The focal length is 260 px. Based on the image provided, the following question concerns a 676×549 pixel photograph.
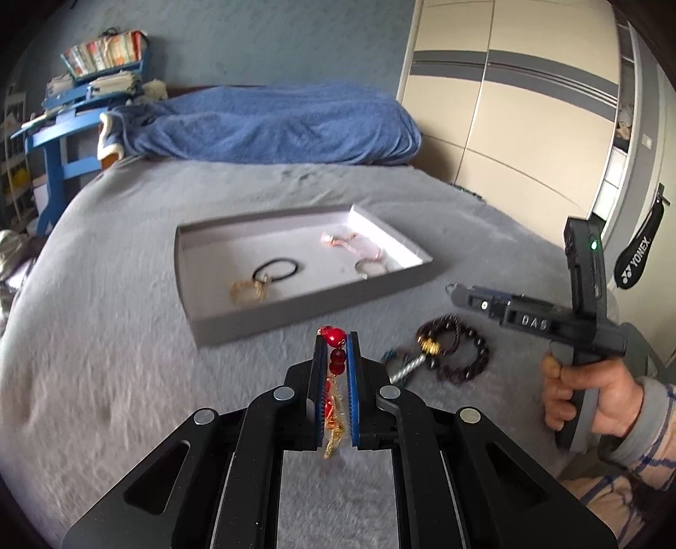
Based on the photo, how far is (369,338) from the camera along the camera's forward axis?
0.801 ft

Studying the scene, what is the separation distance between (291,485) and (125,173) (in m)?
0.829

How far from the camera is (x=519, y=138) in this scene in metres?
1.020

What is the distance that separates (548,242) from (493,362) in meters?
0.654

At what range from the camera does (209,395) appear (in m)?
0.167

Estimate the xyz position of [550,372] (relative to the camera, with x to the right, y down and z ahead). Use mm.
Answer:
(193, 85, 166)

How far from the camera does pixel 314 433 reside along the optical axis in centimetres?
6.4

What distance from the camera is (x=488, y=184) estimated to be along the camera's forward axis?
130.0 cm

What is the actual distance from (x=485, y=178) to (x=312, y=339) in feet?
5.107

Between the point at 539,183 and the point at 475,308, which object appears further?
the point at 539,183

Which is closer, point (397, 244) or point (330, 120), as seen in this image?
point (397, 244)

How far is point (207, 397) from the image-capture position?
16.5 centimetres

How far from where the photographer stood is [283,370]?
200 millimetres

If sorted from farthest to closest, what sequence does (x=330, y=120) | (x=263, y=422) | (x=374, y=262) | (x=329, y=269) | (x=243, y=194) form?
(x=330, y=120) > (x=243, y=194) > (x=374, y=262) > (x=329, y=269) > (x=263, y=422)

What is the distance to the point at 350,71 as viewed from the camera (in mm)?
1480

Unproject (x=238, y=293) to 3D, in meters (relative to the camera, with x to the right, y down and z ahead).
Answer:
(-0.103, 0.015, 0.258)

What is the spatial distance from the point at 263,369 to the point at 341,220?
30.7 cm

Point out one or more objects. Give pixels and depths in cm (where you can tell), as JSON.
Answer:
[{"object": "pink cord bracelet", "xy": [347, 245]}, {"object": "blue desk", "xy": [55, 139]}, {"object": "blue-and-pearl strand", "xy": [406, 368]}, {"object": "blue blanket", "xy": [271, 125], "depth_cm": 85.5}, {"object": "black hair tie", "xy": [277, 270]}, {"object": "grey tray", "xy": [296, 315], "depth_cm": 23.6}]
